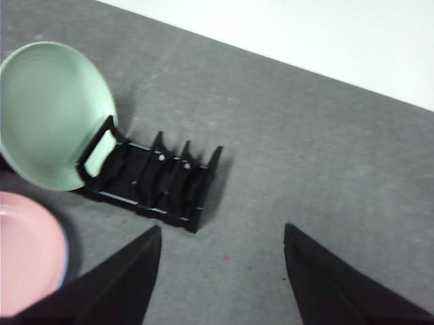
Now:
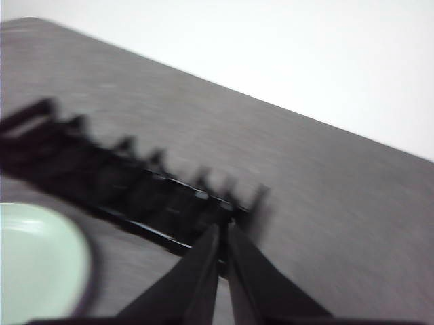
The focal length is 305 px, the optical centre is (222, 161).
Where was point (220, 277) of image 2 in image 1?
[184, 232]
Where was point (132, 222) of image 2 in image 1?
[98, 192]
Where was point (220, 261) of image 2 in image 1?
[183, 219]
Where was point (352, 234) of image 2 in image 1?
[299, 174]
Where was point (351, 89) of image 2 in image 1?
[302, 25]
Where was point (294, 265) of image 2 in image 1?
[249, 209]
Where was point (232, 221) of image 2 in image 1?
[192, 178]
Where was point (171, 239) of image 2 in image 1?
[138, 204]
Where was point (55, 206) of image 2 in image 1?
[19, 185]
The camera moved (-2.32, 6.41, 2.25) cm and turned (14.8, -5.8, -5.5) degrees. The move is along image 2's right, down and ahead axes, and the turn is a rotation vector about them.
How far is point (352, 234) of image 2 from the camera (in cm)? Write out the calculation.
Same point in image 1: (299, 174)
Lens distortion: small
Without the rotation = (299, 174) rotated by (-14.8, 5.8, 5.5) degrees = (332, 267)
Parallax in y = 267 − 234 = 33 px
Pixels from centre = 267 − 161 = 106 px
Depth = (focal length × move down − pixels from centre × move ahead) / parallax = (305 × 6.41 − 106 × 2.25) / 33 = (1955.05 − 238.5) / 33 = 1716.55 / 33 = 52.0 cm
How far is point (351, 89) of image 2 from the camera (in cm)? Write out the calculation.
Same point in image 1: (302, 25)
Lens distortion: small
Without the rotation = (302, 25) rotated by (-14.8, 5.8, 5.5) degrees = (337, 118)
Parallax in y = 118 − 89 = 29 px
Pixels from centre = 118 − 161 = -43 px
Depth = (focal length × move down − pixels from centre × move ahead) / parallax = (305 × 6.41 − (-43) × 2.25) / 29 = (1955.05 − (-96.75)) / 29 = 2051.8 / 29 = 70.8 cm
